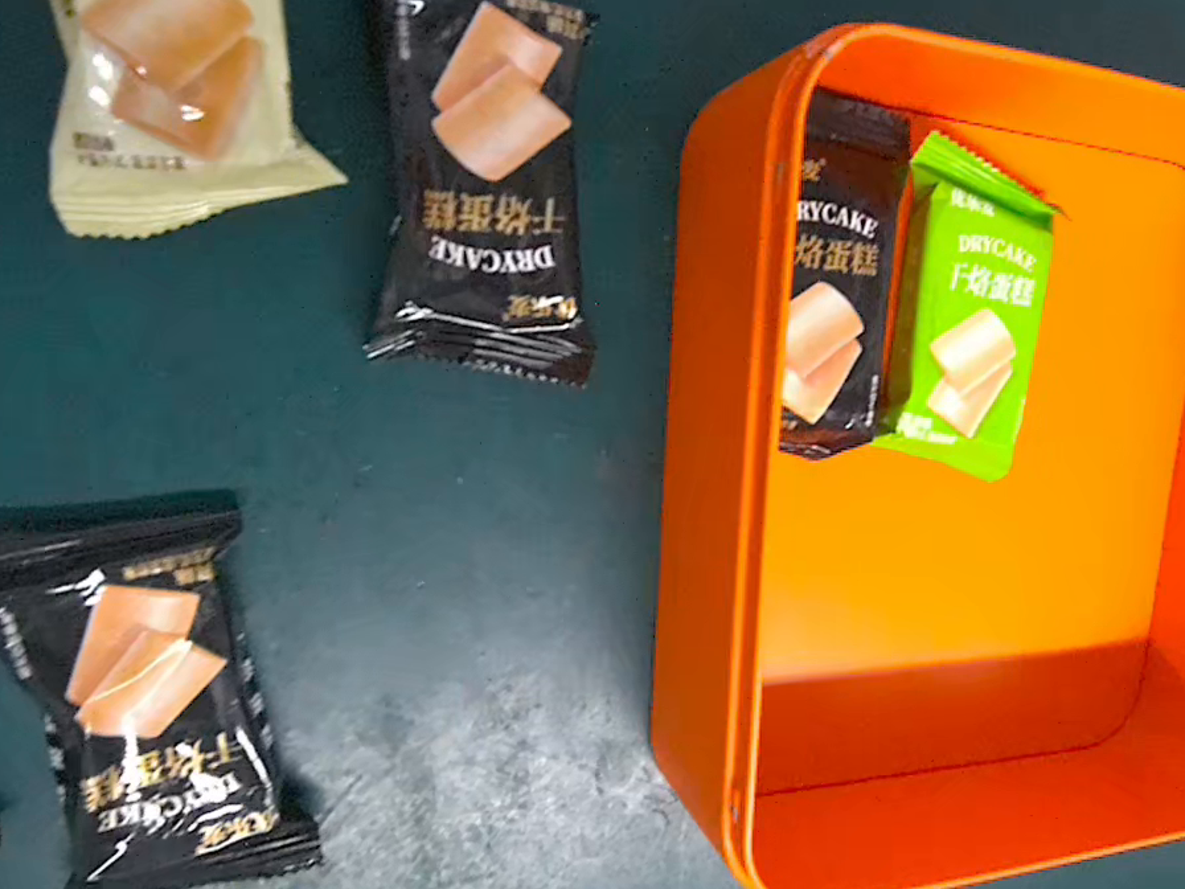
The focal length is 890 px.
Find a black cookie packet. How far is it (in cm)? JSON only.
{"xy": [99, 594], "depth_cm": 17.8}
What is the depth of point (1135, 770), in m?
0.283
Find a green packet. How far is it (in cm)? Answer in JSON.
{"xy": [981, 230], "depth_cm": 23.6}
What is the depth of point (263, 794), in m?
0.197
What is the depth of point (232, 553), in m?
0.199
